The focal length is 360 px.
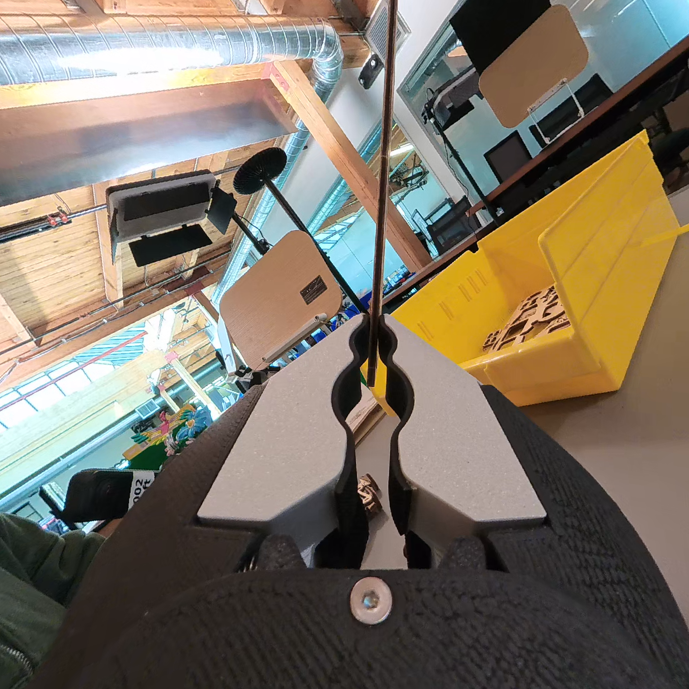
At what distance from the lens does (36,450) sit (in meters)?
5.179

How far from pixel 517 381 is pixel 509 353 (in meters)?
0.021

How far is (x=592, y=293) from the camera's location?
195 mm

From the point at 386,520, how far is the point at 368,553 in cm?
2.6

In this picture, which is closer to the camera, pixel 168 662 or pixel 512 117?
pixel 168 662

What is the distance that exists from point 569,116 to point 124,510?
285.8cm

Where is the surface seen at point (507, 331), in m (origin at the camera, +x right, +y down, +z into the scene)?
(0.180, -0.015, 0.380)

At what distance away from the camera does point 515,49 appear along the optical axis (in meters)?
1.286

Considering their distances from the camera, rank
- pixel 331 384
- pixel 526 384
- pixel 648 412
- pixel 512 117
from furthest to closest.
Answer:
1. pixel 512 117
2. pixel 526 384
3. pixel 648 412
4. pixel 331 384

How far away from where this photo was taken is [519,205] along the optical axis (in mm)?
1616

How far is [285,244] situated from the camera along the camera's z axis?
0.902 meters

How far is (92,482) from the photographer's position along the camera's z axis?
0.347 metres

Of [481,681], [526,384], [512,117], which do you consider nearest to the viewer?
[481,681]

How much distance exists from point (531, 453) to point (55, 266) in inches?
231.61

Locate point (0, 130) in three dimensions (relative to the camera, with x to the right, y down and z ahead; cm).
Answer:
(-189.0, -118.8, 221.2)

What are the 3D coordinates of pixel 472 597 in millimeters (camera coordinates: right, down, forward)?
(18, 35, 48)

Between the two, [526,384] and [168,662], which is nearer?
[168,662]

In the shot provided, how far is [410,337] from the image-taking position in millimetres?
114

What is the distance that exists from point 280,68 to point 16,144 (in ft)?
6.482

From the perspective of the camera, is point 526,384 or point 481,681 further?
point 526,384

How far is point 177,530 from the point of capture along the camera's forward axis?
65mm

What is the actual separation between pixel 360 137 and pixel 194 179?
158.12 inches

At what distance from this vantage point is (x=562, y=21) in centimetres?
121.2
